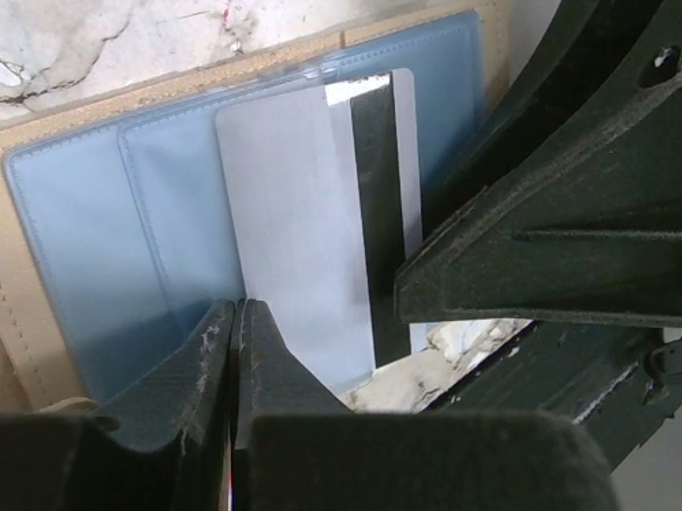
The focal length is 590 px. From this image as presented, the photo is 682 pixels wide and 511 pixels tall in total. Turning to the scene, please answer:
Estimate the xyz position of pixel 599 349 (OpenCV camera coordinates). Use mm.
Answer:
(119, 43, 293)

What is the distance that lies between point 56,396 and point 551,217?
4.90 inches

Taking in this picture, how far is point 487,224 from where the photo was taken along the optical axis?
14.9cm

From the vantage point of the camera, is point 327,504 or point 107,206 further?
point 107,206

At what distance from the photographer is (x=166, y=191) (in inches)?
5.19

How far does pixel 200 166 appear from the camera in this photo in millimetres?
136

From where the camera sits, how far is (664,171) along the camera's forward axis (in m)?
0.148

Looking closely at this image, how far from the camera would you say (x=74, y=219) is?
0.394ft

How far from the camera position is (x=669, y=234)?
0.480 ft

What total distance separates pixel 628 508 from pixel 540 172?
11.78 inches

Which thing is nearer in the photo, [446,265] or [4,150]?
[4,150]

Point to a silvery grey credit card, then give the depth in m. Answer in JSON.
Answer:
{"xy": [298, 217], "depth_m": 0.153}

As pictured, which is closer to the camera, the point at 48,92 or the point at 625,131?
the point at 48,92

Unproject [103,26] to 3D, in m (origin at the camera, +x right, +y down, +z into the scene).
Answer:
(-0.050, -0.048, 0.117)

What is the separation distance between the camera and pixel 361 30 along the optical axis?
6.26 inches

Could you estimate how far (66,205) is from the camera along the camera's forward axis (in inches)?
4.65

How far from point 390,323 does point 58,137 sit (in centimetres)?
10.7

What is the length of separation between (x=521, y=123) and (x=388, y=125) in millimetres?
35
